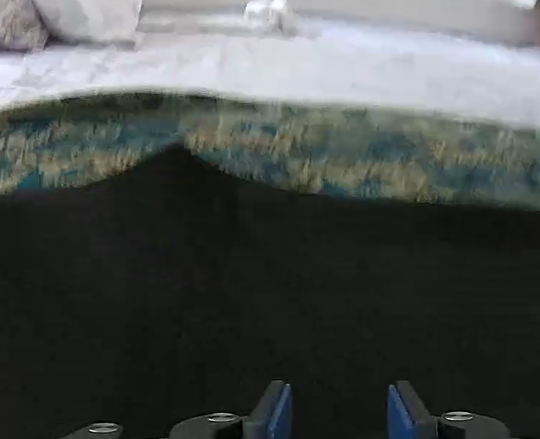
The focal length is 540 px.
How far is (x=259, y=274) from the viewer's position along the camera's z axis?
0.279 metres

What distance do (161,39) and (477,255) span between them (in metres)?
0.913

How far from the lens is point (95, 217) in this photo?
308 millimetres

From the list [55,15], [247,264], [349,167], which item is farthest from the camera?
[55,15]

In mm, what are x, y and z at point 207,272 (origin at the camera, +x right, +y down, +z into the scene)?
(-32, 27, 276)

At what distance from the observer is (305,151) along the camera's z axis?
47.6 centimetres

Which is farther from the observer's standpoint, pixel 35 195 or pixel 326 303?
pixel 35 195

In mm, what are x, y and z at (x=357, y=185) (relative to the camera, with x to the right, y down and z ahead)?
(67, -26, 412)

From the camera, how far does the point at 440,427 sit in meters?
0.095

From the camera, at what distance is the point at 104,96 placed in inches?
20.76

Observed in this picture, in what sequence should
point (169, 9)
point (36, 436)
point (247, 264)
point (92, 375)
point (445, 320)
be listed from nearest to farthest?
point (36, 436), point (92, 375), point (445, 320), point (247, 264), point (169, 9)

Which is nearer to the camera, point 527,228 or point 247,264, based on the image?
point 247,264

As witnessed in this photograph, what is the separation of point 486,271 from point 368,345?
106 millimetres

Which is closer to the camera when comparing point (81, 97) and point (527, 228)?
point (527, 228)

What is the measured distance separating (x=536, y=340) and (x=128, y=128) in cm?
40.0

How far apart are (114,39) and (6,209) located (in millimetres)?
753

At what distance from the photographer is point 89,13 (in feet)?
3.087

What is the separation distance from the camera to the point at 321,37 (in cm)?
119.0

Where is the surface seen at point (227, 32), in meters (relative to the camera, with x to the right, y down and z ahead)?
(-0.103, -0.420, 1.168)

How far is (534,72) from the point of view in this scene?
112.3 cm

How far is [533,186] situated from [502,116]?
266 mm

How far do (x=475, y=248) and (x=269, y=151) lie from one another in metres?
0.211

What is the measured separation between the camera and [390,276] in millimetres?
286
